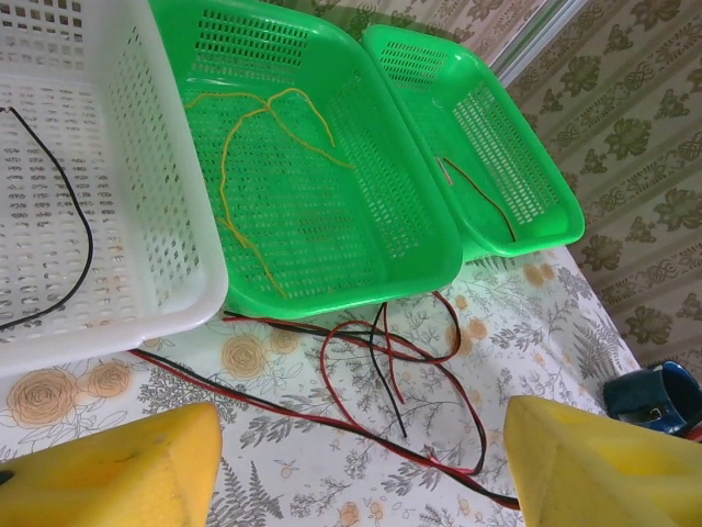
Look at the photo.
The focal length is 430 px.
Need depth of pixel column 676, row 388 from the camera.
I'd say 22.3 in.
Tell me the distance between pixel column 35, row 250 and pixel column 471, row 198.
It's about 21.7 in.
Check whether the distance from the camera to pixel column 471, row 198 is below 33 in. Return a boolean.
True
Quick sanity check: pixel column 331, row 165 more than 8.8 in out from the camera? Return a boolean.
True
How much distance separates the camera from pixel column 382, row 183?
That's 20.3 in.
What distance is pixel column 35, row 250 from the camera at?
I'd say 13.2 in.
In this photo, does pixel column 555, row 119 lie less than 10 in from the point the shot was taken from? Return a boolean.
False
